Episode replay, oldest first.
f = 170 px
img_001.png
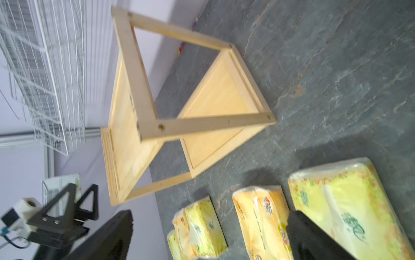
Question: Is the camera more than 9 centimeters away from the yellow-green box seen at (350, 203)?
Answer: Yes

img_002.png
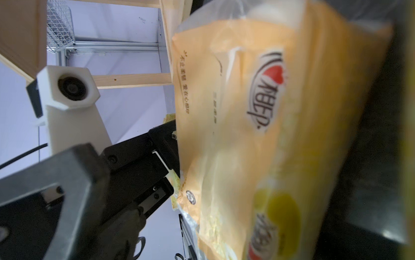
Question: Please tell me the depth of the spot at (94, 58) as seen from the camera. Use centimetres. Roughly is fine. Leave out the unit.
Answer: 72

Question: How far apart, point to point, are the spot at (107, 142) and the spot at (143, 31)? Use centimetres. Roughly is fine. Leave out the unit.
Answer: 70

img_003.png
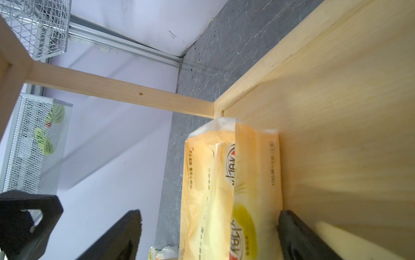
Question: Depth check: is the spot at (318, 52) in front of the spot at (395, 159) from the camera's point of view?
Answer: No

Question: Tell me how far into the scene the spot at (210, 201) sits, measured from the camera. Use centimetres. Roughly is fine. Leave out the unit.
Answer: 12

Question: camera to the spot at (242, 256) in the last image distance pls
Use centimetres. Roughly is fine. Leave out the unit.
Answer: 8

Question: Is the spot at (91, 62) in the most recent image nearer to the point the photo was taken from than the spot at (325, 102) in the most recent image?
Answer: No

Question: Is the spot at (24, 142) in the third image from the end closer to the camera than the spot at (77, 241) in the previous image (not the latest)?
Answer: No

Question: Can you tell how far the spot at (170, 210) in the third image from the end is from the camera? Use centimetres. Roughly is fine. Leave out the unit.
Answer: 68

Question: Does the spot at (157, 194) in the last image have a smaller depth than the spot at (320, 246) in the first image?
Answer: No

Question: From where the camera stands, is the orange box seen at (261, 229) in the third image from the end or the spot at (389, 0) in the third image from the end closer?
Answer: spot at (389, 0) in the third image from the end

